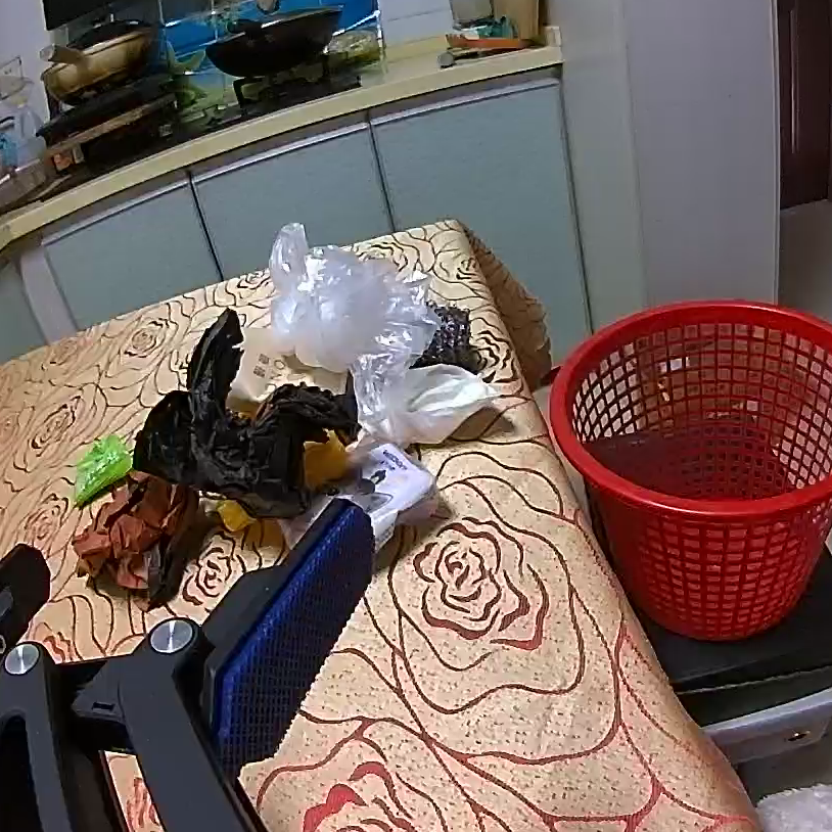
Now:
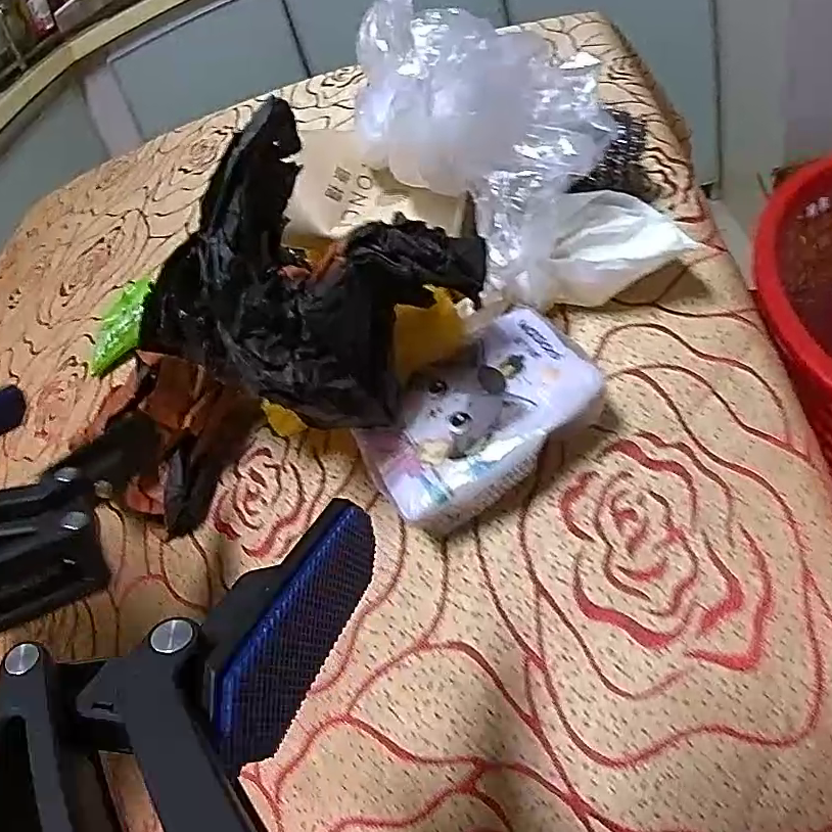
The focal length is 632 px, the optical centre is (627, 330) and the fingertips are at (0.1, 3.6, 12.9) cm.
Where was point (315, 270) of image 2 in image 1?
[253, 415]
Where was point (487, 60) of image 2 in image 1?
[353, 282]
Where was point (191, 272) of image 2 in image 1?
[169, 418]
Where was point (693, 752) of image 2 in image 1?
[500, 701]
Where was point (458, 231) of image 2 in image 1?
[341, 392]
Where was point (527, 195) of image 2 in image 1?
[385, 370]
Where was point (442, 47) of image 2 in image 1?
[324, 274]
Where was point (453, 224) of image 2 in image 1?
[338, 389]
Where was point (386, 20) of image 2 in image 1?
[288, 249]
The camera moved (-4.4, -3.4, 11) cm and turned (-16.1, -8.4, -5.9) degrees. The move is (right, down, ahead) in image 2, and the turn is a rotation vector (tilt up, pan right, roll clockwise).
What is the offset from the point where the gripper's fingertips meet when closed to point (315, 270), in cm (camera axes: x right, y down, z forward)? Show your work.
Same point in image 1: (253, 415)
Lens distortion: too large to triangulate
Estimated depth: about 15.6 cm
Right of the camera: about -8.5 cm
Down from the camera: about -1.6 cm
From the fingertips = (right, down, depth) - fingertips = (-8.5, -1.6, 15.6) - (0.1, 3.6, 12.9) = (-8.6, -5.2, 2.7) cm
Between the fingers? no
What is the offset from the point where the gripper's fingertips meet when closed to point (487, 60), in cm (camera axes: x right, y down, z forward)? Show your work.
Same point in image 1: (353, 282)
Lens distortion: too large to triangulate
Estimated depth: about 19.9 cm
Right of the camera: about -4.8 cm
Down from the camera: about -9.3 cm
From the fingertips = (right, down, depth) - fingertips = (-4.8, -9.3, 19.9) - (0.1, 3.6, 12.9) = (-4.9, -12.9, 7.0) cm
Between the fingers? no
